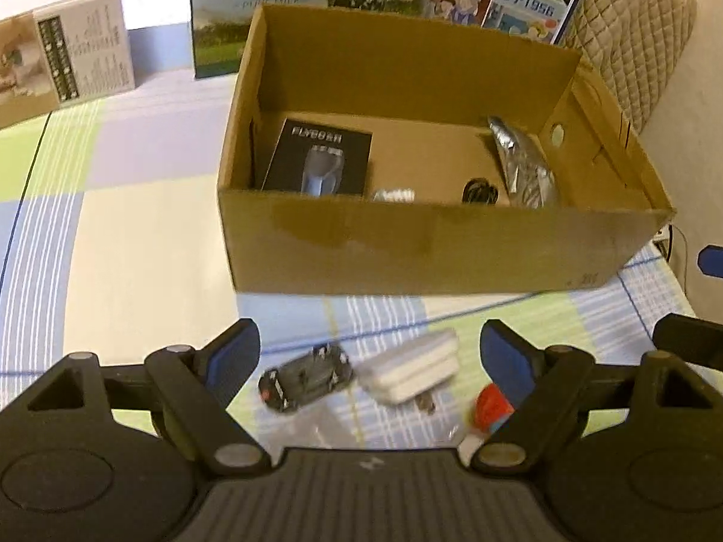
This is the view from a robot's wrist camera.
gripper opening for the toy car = 3.3 centimetres.
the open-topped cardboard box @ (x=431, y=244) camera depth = 29.0 centimetres.
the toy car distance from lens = 29.2 centimetres.
